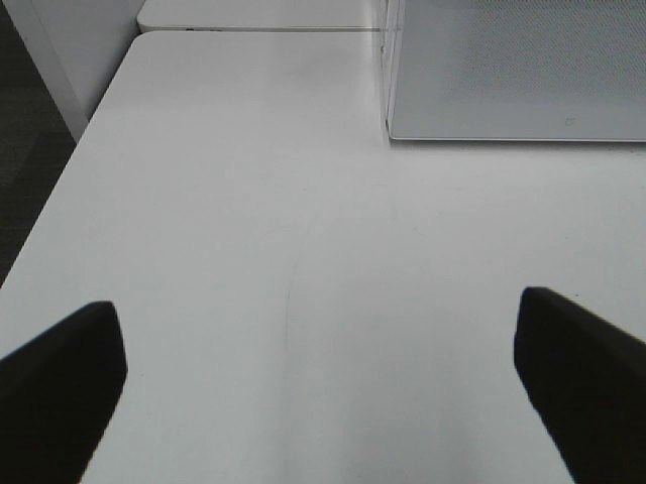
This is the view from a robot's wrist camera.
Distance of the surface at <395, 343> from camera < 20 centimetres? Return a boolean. False
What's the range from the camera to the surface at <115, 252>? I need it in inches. Roughly 17.8 inches
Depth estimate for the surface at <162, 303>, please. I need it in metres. Roughly 0.415 metres
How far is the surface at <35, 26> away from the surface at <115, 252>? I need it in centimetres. Roughly 25.0 centimetres
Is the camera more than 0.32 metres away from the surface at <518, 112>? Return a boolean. True
